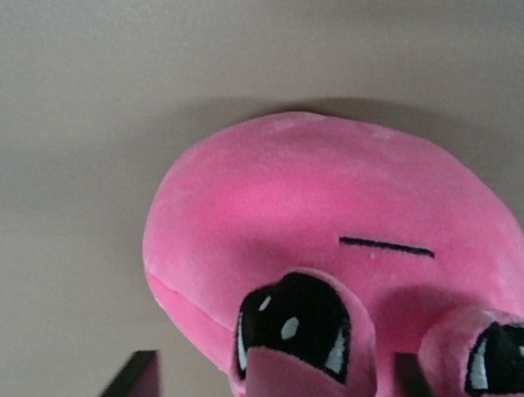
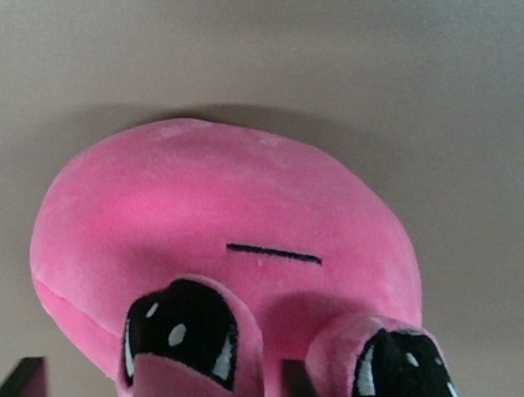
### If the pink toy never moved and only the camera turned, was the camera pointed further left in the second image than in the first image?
no

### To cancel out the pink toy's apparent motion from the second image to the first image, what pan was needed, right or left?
right

